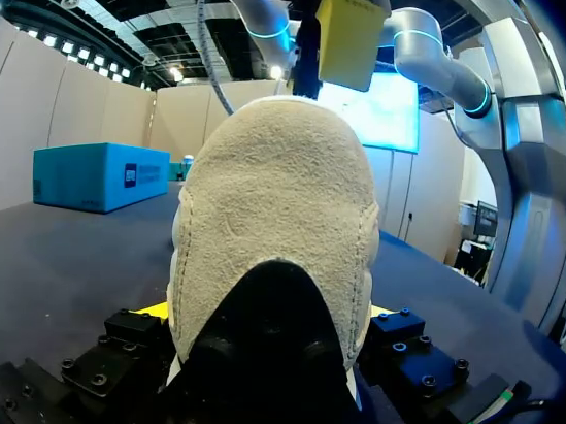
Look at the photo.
distance camera to point column 128, row 74: 142 inches
point column 414, row 222 camera distance: 86 inches
point column 124, row 305 camera range: 5 inches
point column 168, row 132 camera range: 91 inches
depth to point column 336, row 240: 3 inches
point column 222, row 224 to point column 128, row 74 dist: 245 inches
